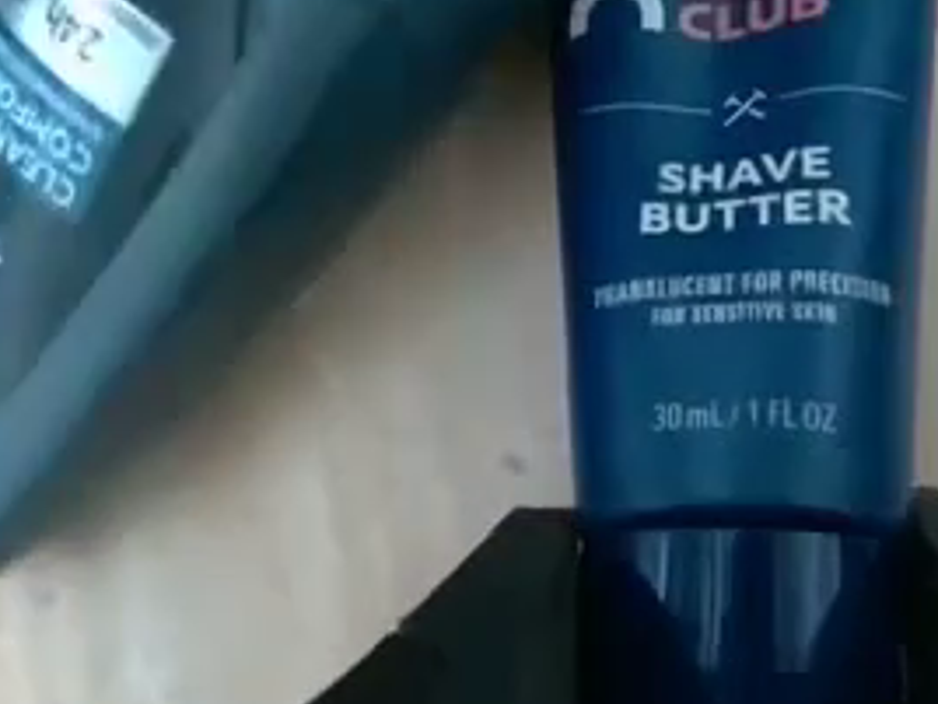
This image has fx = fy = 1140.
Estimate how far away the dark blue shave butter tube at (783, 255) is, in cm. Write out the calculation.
Actual span ≈ 3.2 cm
Edge pixels: (564, 251), (917, 259)
Span in pixels = √((917 - 564)² + (259 - 251)²) = 353 px
Distance from the camera = focal length × actual span / span in pixels = 1140 × 3.2 / 353 = 10.3 cm
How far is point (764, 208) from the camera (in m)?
0.101
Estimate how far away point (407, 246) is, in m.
0.126
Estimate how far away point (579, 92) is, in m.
0.107
